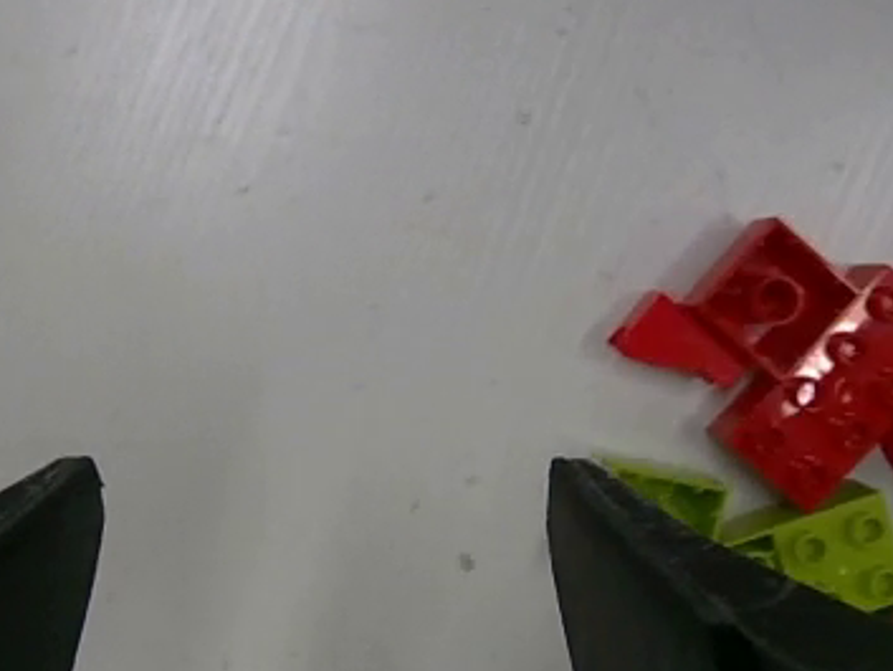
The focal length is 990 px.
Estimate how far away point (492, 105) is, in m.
0.28
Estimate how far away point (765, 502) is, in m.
0.28
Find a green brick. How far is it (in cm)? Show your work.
Pixel: (689, 495)
Opposite edges: (609, 456), (722, 513)
Size in pixels = sqrt((722 - 609)**2 + (513 - 456)**2) = 127 px
Actual size ~ 3.5 cm
Distance from the camera = focal length * actual size / size in pixels = 990 * 3.5 / 127 = 27.3 cm
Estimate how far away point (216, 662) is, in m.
0.30
